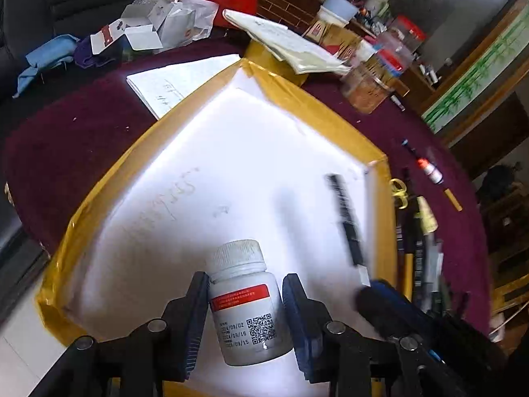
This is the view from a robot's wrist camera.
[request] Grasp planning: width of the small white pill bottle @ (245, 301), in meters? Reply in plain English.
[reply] For the small white pill bottle @ (245, 301), the width is 0.031 meters.
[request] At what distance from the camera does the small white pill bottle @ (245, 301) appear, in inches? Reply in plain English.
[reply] The distance between the lens and the small white pill bottle @ (245, 301) is 3.8 inches.
